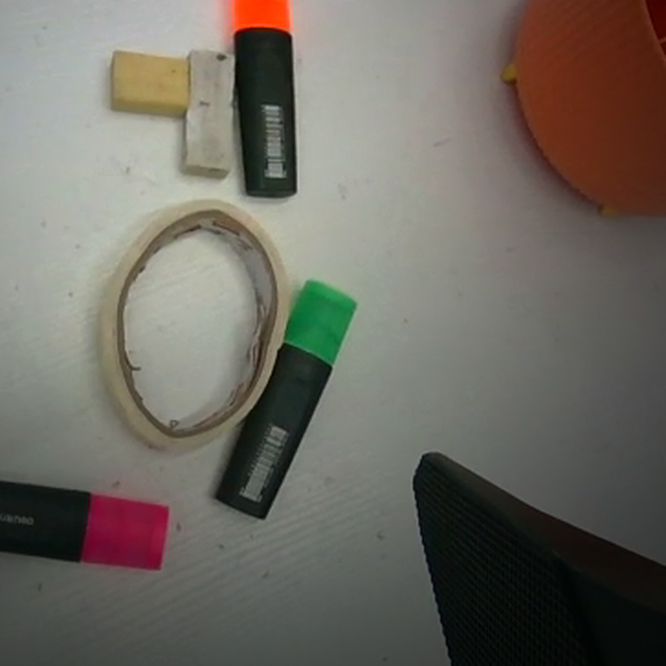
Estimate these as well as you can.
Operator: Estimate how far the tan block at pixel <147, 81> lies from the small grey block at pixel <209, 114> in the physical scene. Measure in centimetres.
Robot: 3.0 cm
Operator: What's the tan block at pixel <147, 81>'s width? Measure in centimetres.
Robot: 3.3 cm
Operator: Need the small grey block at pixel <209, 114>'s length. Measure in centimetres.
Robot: 5.6 cm
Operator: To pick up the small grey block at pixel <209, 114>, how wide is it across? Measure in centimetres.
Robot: 2.0 cm
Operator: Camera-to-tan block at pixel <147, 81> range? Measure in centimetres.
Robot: 30.2 cm
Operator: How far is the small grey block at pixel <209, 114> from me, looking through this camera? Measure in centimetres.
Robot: 30.9 cm
